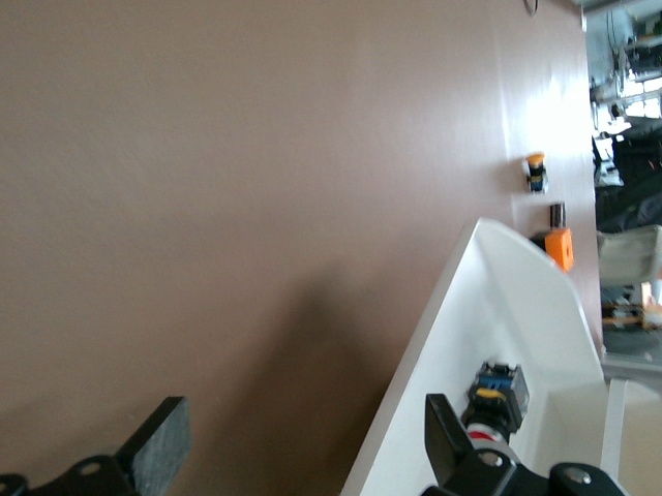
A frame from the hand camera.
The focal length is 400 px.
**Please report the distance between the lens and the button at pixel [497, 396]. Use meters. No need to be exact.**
0.31 meters

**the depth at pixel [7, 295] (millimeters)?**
210 millimeters

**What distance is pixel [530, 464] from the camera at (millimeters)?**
362 millimeters

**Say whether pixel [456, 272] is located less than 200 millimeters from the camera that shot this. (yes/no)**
no

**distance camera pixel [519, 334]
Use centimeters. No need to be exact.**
40 centimeters

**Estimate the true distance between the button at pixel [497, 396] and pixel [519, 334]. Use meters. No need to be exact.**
0.11 meters

